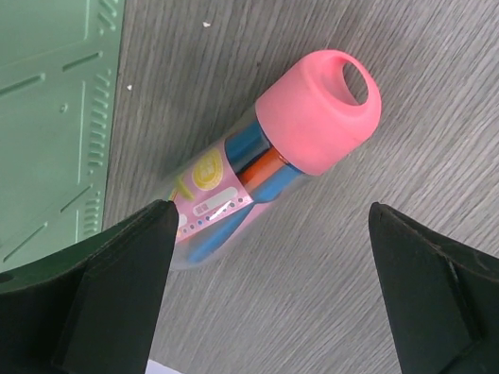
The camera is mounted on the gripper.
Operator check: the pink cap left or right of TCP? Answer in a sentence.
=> For the pink cap, it's right.
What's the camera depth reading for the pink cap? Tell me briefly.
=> About 5.3 inches.
